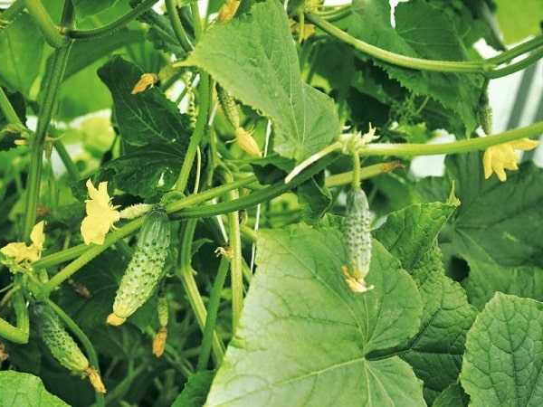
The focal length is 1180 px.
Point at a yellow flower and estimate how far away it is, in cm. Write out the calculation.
Location: (98, 214)
Endpoints: (96, 243), (102, 182)
Apparent size = √((102 − 96)² + (243 − 182)²) = 61 px
True size ≈ 4.2 cm
Depth = focal length × true size ÷ apparent size = 1180 × 4.2 ÷ 61 = 81.2 cm
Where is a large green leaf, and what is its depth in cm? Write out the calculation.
Location: (142, 108)
Endpoints: (103, 65), (174, 141)
Apparent size = √((174 − 103)² + (141 − 65)²) = 104 px
True size ≈ 8.5 cm
Depth = focal length × true size ÷ apparent size = 1180 × 8.5 ÷ 104 = 96.4 cm
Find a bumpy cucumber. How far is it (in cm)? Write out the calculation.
Location: (143, 267)
Endpoints: (119, 324), (165, 212)
Apparent size = √((165 − 119)² + (324 − 212)²) = 121 px
True size ≈ 8.1 cm
Depth = focal length × true size ÷ apparent size = 1180 × 8.1 ÷ 121 = 79.0 cm
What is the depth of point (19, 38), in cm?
112.2
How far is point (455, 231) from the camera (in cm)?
116.4
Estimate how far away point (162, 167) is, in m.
0.95
